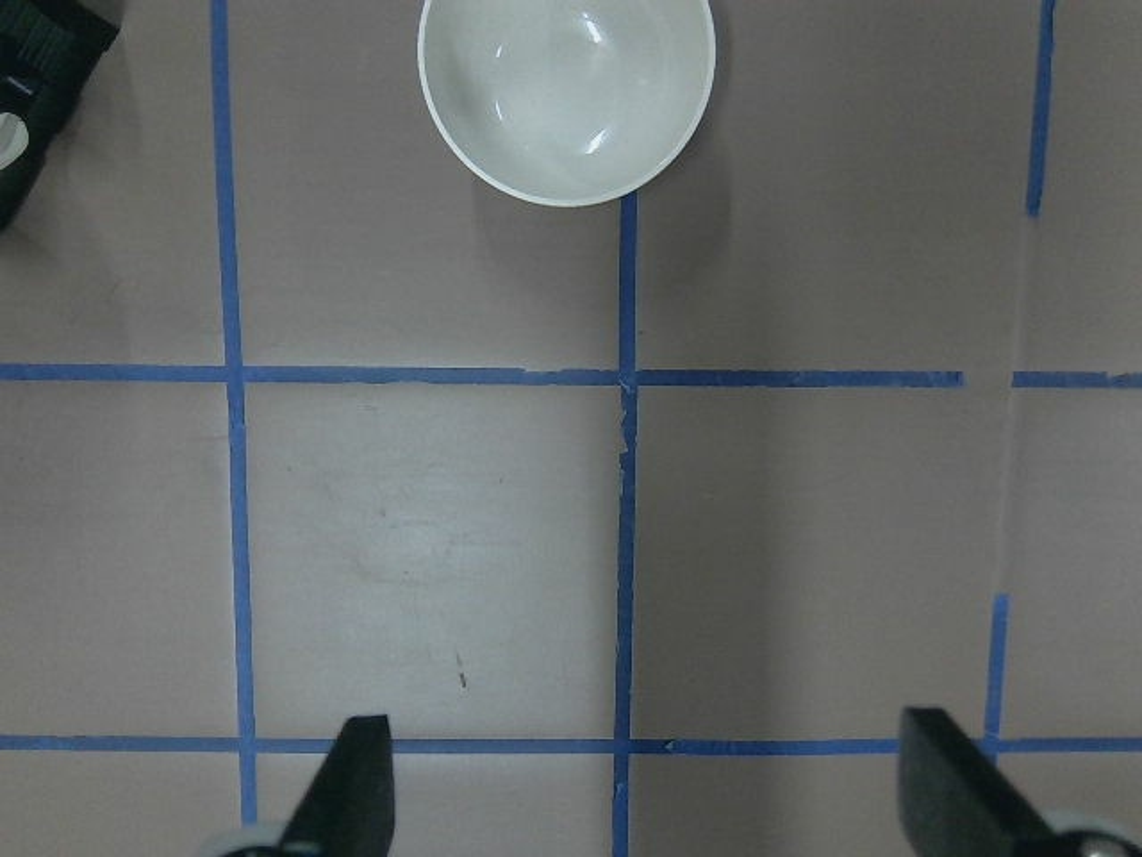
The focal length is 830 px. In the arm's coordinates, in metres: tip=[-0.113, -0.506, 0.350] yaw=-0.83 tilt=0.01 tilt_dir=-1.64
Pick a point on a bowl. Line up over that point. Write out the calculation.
Bowl: at (564, 99)
Spot straight below the gripper: (590, 457)
Error right in the image ≈ -0.014 m
Error up in the image ≈ 0.214 m
Image right, in the arm's axes = (cos(yaw), sin(yaw)) = (cos(-0.83), sin(-0.83)) = (0.675, -0.738)
Image up, in the arm's axes = (-sin(yaw), cos(yaw)) = (0.738, 0.675)
Move = error right × image right + error up × image up = -0.014 × (0.675, -0.738) + 0.214 × (0.738, 0.675) = (0.148, 0.155) m
New position = tip + move = (-0.113, -0.506) + (0.148, 0.155) = (0.035, -0.351) m
Length of the move = √(0.148² + 0.155²) = 0.214 m
Lined up to begin with (within 0.02 m)? 0.214 ≥ 0.02, so no
